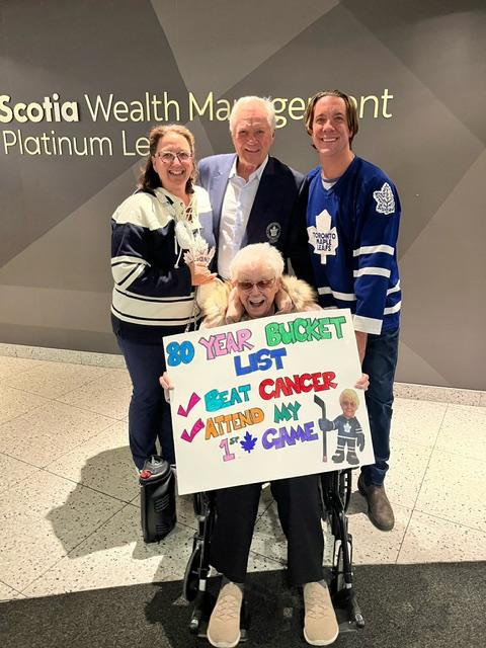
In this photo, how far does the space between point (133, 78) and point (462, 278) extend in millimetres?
2576

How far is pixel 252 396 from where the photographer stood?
1615mm

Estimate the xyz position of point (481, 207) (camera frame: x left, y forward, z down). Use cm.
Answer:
(-145, 302, -71)

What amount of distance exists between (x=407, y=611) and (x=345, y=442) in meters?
0.69

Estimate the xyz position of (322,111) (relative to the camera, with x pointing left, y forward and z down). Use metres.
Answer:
(-0.30, 1.88, -0.80)

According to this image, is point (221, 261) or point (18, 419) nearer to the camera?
point (221, 261)

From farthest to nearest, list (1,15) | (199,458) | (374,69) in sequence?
1. (1,15)
2. (374,69)
3. (199,458)

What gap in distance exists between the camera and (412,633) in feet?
5.48

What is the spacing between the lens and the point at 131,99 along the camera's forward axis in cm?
346

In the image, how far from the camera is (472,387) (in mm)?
3361

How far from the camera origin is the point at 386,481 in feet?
8.34

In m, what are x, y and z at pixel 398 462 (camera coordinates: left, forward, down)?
(-0.84, 2.71, 0.75)

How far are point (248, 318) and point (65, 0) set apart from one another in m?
2.99

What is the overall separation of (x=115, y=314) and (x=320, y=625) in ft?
4.56

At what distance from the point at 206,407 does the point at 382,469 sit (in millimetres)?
1099

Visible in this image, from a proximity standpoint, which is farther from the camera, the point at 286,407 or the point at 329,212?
the point at 329,212

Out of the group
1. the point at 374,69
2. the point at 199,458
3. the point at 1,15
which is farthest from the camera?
the point at 1,15

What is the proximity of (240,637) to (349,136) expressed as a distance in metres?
1.83

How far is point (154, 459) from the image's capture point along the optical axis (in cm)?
210

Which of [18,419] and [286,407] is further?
[18,419]

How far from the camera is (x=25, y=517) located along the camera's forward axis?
7.47 feet

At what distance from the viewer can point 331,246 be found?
197 centimetres

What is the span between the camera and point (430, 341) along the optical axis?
335 cm
